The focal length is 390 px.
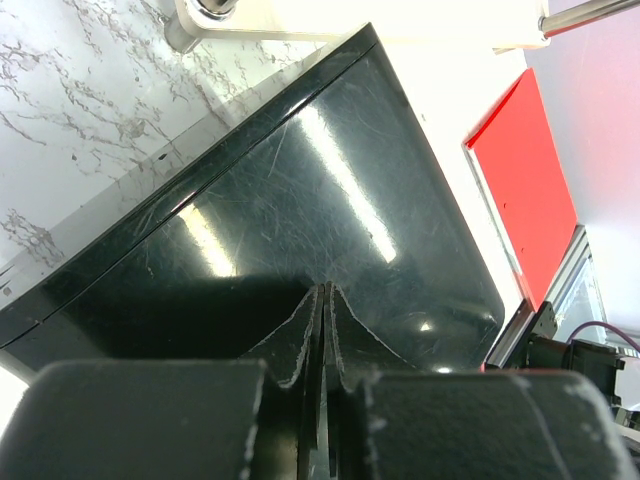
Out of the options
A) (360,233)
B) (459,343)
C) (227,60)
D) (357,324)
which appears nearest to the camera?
(357,324)

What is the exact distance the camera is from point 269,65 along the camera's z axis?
0.342 meters

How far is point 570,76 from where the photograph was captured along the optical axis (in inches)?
24.69

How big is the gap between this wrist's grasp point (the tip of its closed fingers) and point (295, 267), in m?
0.013

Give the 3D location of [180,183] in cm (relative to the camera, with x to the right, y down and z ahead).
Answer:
(-4.4, -1.8, 12.0)

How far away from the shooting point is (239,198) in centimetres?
13.2

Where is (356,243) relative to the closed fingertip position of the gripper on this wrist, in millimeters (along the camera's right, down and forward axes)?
(15, -18, 17)

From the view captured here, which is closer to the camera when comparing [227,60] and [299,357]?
[299,357]

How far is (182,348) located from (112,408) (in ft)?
0.320

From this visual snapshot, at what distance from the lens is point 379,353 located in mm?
84

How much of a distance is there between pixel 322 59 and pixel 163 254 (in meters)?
0.094

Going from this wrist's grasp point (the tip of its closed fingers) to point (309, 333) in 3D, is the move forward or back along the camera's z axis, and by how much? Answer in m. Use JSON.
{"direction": "back", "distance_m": 0.052}

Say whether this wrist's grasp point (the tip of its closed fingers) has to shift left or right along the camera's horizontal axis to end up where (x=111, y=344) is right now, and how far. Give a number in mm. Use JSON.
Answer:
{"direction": "left", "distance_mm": 59}

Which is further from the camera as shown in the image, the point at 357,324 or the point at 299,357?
the point at 357,324

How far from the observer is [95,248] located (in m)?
0.106

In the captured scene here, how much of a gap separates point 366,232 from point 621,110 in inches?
26.22

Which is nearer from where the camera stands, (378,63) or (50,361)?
(50,361)

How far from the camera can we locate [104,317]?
109 millimetres

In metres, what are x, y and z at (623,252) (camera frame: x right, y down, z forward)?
(0.588, 0.021, 0.765)

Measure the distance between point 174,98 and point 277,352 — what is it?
0.269m

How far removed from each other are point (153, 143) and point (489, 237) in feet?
1.530

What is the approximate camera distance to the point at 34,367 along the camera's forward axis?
10.3 centimetres

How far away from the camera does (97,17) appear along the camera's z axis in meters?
0.261

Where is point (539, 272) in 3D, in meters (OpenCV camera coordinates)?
(0.355, 0.051, 0.647)

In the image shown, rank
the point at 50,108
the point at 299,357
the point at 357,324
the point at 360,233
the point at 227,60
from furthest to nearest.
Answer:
the point at 227,60
the point at 50,108
the point at 360,233
the point at 357,324
the point at 299,357

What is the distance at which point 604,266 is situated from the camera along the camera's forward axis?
2.657ft

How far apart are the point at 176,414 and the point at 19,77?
0.295 meters
